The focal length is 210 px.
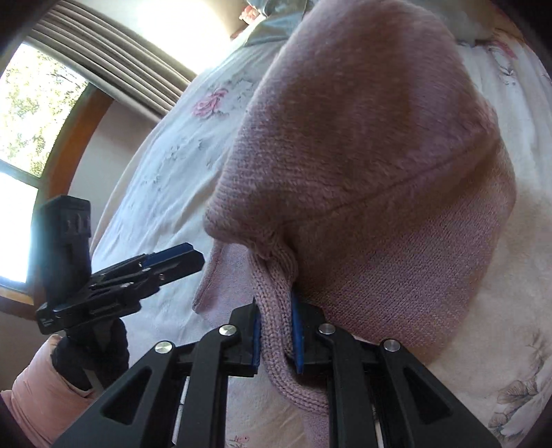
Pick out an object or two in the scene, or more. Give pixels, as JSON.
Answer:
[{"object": "fabric", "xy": [362, 155]}]

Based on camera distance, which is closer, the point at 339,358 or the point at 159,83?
the point at 339,358

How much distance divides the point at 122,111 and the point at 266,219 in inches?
46.59

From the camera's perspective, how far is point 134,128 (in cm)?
83.3

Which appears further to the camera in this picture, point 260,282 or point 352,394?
point 260,282

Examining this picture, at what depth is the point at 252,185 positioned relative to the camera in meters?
0.096

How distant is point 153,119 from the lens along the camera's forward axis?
0.836 meters

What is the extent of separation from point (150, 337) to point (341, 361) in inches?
14.15

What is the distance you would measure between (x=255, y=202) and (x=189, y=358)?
73mm

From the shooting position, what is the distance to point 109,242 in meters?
0.425

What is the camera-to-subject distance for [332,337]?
6.9 cm

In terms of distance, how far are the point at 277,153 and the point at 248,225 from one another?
0.123 feet

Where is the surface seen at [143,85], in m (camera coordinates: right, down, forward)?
(-0.636, -0.711, 0.673)

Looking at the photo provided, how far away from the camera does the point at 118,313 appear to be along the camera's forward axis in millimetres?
92

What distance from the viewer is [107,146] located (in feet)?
2.581

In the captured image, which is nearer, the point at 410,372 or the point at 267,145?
the point at 410,372

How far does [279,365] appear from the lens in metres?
0.075

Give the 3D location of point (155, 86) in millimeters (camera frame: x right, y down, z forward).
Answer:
(-598, -732, 725)
